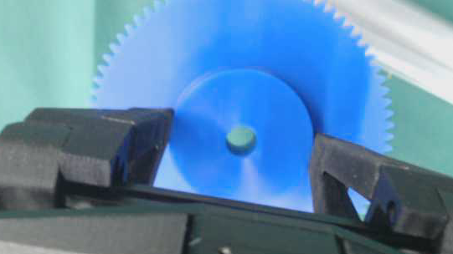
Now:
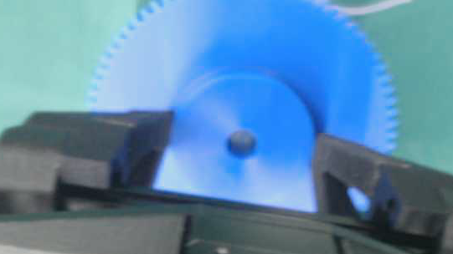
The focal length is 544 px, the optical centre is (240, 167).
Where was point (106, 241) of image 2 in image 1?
moved
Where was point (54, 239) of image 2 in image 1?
moved
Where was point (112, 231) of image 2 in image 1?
moved
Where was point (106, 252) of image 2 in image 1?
moved
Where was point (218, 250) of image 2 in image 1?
moved
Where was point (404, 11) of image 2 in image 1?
out of view
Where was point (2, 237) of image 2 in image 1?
moved
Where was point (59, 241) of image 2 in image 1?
moved
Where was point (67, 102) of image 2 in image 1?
out of view
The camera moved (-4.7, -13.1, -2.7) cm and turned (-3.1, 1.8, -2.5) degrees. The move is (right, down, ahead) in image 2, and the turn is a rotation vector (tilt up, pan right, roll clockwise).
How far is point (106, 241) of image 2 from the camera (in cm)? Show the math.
Same point in image 1: it moved, so can't triangulate
Depth ~ 9.8 cm
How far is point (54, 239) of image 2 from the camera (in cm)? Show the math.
Same point in image 1: it moved, so can't triangulate
Depth ~ 9.6 cm
